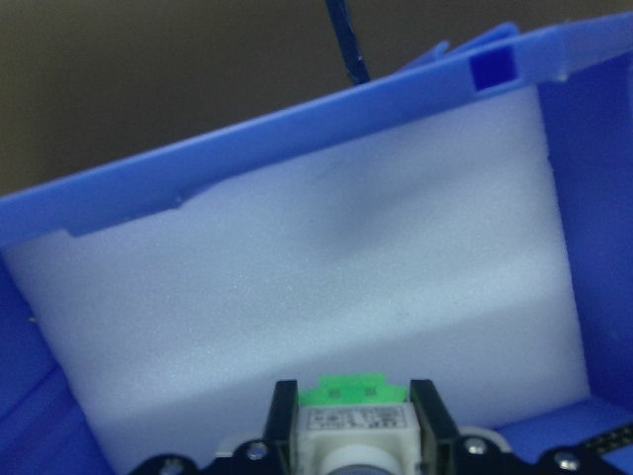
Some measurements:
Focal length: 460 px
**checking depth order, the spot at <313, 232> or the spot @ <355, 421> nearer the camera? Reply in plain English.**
Comparing the spot at <313, 232> with the spot @ <355, 421>, the nearer to the camera is the spot @ <355, 421>.

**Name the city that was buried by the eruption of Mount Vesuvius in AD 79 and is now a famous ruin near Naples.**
The city was Pompeii.

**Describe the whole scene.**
The camera looks down into a blue plastic bin with a flat, white, foam-like sheet in the bottom. At the lower edge, a white part with a bright green top and a printed label sits between two black gripper jaws. Beyond the bin is a plain brownish surface with a dark, thin strip on it.

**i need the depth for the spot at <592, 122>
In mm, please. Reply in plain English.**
The depth at the spot at <592, 122> is 207 mm.

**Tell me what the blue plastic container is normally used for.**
Storing or carrying items

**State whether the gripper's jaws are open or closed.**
Open, with the jaws apart

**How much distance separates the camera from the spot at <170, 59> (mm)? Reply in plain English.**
The z-distance from the camera to the spot at <170, 59> is 241 mm.

